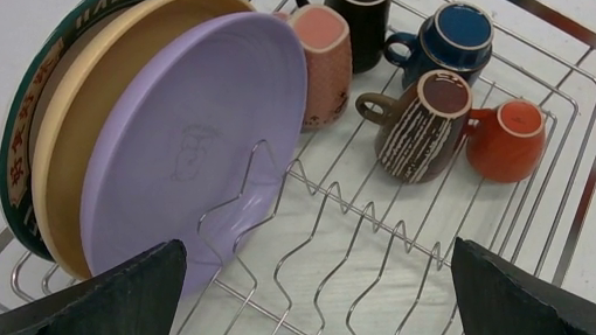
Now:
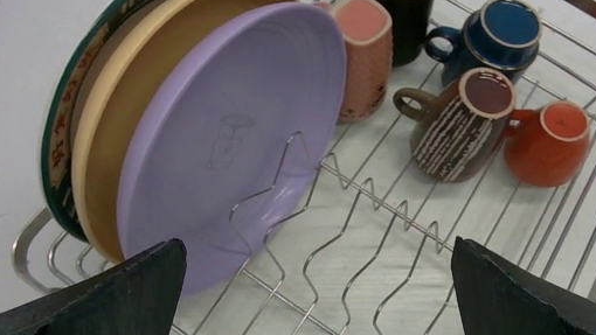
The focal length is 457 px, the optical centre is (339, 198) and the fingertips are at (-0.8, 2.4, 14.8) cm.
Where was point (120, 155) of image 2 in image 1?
[81, 172]
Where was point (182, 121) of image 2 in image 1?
[144, 133]
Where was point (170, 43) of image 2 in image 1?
[127, 56]
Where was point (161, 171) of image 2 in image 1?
[125, 185]
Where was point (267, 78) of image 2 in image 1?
[228, 88]
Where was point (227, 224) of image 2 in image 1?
[195, 236]
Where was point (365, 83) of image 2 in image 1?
[326, 90]
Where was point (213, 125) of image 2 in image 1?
[176, 136]
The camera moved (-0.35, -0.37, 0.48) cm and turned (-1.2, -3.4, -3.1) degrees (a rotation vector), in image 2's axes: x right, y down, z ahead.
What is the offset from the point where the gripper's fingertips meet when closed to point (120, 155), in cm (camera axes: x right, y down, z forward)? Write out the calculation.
In image 1: (81, 172)
Lens distortion: small
With the camera's turn undone = (81, 172) rotated by (1.2, 3.4, 3.1) degrees = (117, 151)
Parallax in y = 151 − 155 = -4 px, too small to triangulate
Depth ≈ 22.3 cm
Right of the camera = (x − centre x) × depth / focal length = (120 − 339) × 22.3 / 457 = -10.7 cm
Down from the camera = (y − centre y) × depth / focal length = (155 − 198) × 22.3 / 457 = -2.1 cm
From the fingertips = (right, down, depth) − fingertips = (-10.7, -2.1, 22.3) − (-0.8, 2.4, 14.8) = (-9.9, -4.5, 7.5) cm
Would closing now pinch that exact spot? no
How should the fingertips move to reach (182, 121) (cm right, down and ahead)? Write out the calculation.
In image 1: (144, 133)
Lens distortion: small
With the camera's turn undone = (144, 133) rotated by (1.2, 3.4, 3.1) degrees = (179, 115)
Parallax in y = 115 − 121 = -6 px, too small to triangulate
Depth ≈ 23.0 cm
Right of the camera = (x − centre x) × depth / focal length = (182 − 339) × 23.0 / 457 = -7.9 cm
Down from the camera = (y − centre y) × depth / focal length = (121 − 198) × 23.0 / 457 = -3.9 cm
From the fingertips = (right, down, depth) − fingertips = (-7.9, -3.9, 23.0) − (-0.8, 2.4, 14.8) = (-7.1, -6.3, 8.2) cm
Would closing now pinch that exact spot? no
